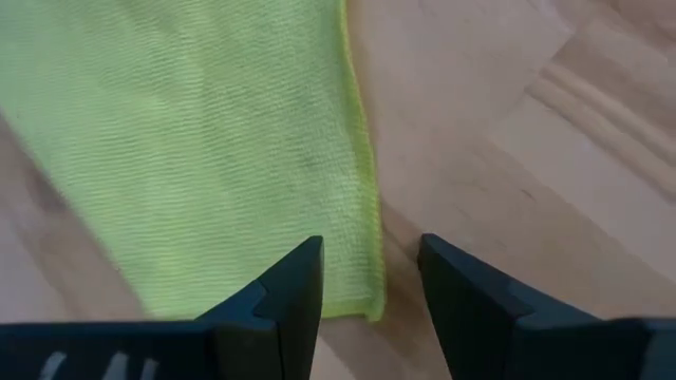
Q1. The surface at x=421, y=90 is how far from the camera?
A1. roughly 116 millimeters

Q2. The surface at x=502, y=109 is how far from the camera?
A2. roughly 107 millimeters

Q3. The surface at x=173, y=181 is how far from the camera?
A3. roughly 144 millimeters

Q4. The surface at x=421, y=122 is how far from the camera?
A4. roughly 116 millimeters

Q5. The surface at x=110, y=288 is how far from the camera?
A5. roughly 167 millimeters

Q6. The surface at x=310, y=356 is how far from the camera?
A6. roughly 83 millimeters

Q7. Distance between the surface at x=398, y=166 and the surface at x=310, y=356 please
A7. roughly 66 millimeters

